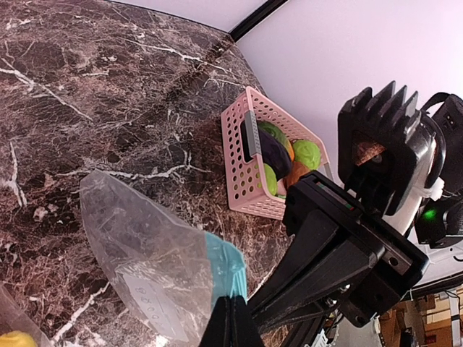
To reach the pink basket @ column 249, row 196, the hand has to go right.
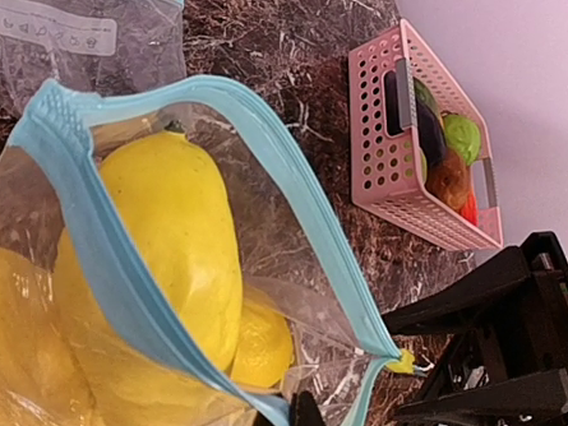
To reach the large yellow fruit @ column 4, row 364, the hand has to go left.
